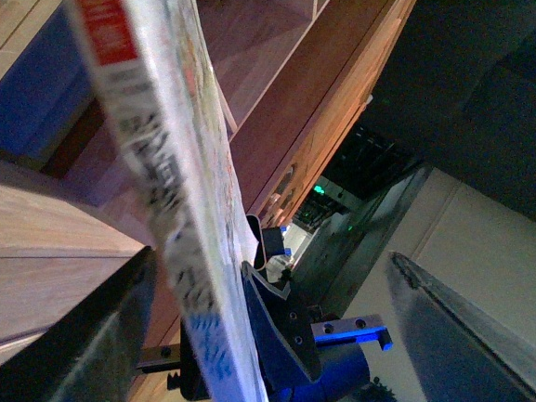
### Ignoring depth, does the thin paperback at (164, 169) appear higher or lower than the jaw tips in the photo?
higher

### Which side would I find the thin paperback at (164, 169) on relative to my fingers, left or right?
left

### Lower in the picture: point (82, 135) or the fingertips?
the fingertips

